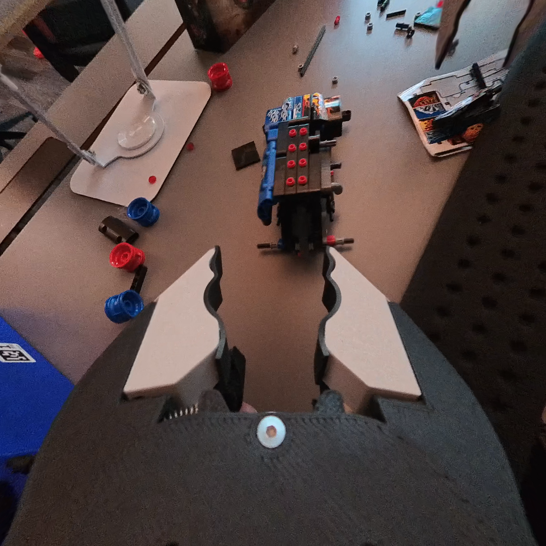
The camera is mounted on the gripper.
### If I'm looking through this camera, how far away is the brown table located at 384,206?
a) 23.2 cm
b) 11.1 cm
a

### What's the camera's distance to the partly built lego vehicle located at 301,165?
a) 43.5 cm
b) 9.7 cm
c) 26.4 cm
d) 16.0 cm
d

### Give the 3D distance separating the black tile located at 245,155 and the brown table located at 384,206.
a) 53.6 cm
b) 92.6 cm
c) 17.9 cm
d) 31.0 cm
c

### So how far away from us is the dark perforated panel located at 487,266 in this picture?
a) 24.9 cm
b) 49.2 cm
c) 35.0 cm
d) 17.7 cm
d

### does the black tile located at 245,155 sit further than 12 cm away from the lens
a) Yes
b) No
a

### Given 17 cm, is pixel 257,31 nearer the camera than that?
a) Yes
b) No
b

### Between pixel 143,302 and pixel 279,64, what's closest to the camera?
a) pixel 279,64
b) pixel 143,302
b

